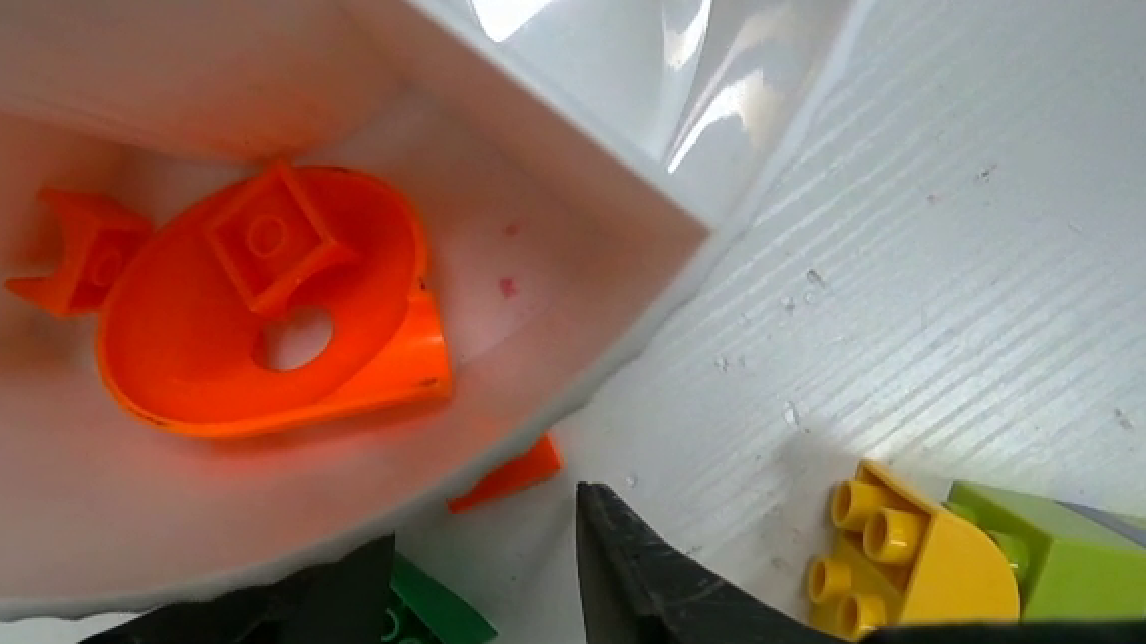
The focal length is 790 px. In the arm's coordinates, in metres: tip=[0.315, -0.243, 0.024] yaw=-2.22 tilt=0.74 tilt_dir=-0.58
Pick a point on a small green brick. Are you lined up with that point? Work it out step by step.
Small green brick: pixel (1076, 570)
Spot straight below the gripper: (482, 488)
Gap right in the picture ≈ 0.098 m
Gap up in the picture ≈ -0.006 m
Picture right, in the arm's axes = (cos(yaw), sin(yaw)) = (cos(-2.22), sin(-2.22)) = (-0.605, -0.797)
Picture up, in the arm's axes = (-sin(yaw), cos(yaw)) = (0.797, -0.605)
Move = gap right * picture right + gap up * picture up = 0.098 * (-0.605, -0.797) + (-0.006) * (0.797, -0.605) = (-0.064, -0.074) m
New position = tip + move = (0.315, -0.243) + (-0.064, -0.074) = (0.251, -0.317) m
Distance to move = sqrt((-0.064)^2 + (-0.074)^2) = 0.098 m
Lined up (within 0.02 m)? 0.098 >= 0.02, so no
